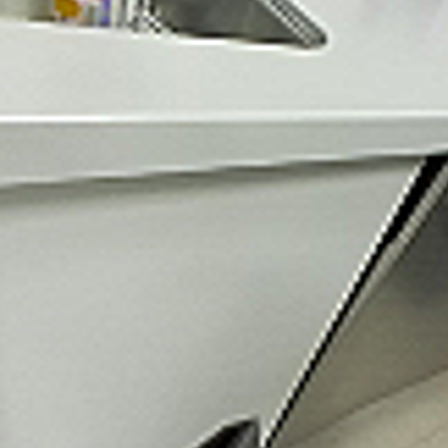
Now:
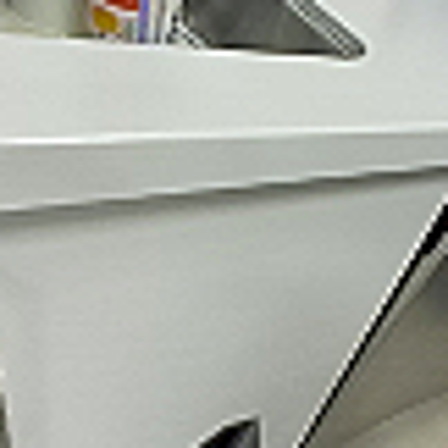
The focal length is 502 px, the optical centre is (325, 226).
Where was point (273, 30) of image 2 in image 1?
[241, 20]
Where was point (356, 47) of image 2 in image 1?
[317, 36]
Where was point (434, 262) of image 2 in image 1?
[395, 251]
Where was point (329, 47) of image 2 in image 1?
[291, 36]
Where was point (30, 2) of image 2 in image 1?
out of view
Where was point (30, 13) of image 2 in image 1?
out of view
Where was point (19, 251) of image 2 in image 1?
out of view
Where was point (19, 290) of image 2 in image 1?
out of view
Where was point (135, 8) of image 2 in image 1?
out of view
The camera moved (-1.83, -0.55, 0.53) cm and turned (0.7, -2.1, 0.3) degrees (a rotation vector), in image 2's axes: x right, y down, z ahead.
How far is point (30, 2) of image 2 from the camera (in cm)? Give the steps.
Match in image 1: out of view, so can't triangulate
Depth ~ 53.5 cm
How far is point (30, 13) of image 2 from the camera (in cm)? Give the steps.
Match in image 1: out of view, so can't triangulate
Depth ~ 54.3 cm
